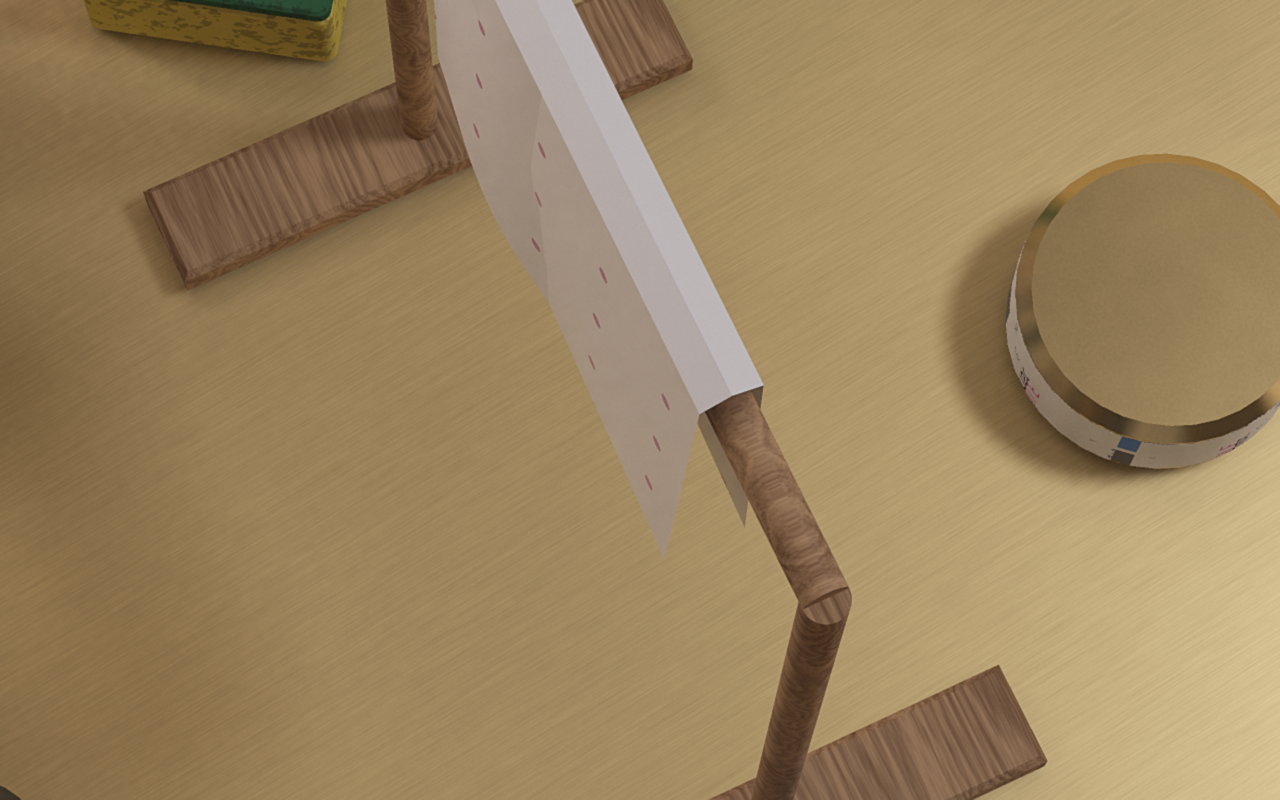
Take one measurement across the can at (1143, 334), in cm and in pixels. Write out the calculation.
True size ≈ 8.8 cm
Endpoints: (1143, 155), (1143, 467)
Size in pixels = 467 - 155 = 312 px
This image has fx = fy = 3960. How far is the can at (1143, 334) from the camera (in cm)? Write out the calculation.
Distance from the camera = focal length * true size / size in pixels = 3960 * 8.8 / 312 = 111.7 cm
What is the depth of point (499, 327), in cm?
113.3
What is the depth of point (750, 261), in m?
1.14
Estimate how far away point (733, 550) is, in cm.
111.6
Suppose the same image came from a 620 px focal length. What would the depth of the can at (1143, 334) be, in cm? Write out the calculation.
Distance from the camera = focal length * true size / size in pixels = 620 * 8.8 / 312 = 17.5 cm
